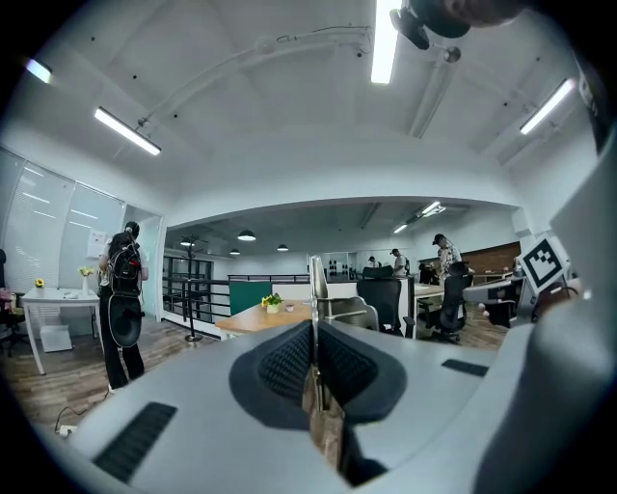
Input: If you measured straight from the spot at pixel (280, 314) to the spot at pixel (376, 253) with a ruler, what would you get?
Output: 5.17 m
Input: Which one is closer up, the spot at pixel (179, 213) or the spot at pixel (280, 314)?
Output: the spot at pixel (280, 314)
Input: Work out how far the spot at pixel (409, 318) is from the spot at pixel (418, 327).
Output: 1.29 m
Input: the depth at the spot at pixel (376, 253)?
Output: 5.45 m
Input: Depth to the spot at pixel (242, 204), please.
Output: 2.27 m
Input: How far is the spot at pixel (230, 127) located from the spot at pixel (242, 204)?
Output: 1.65 m
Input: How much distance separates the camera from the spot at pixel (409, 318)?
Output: 1.15 m
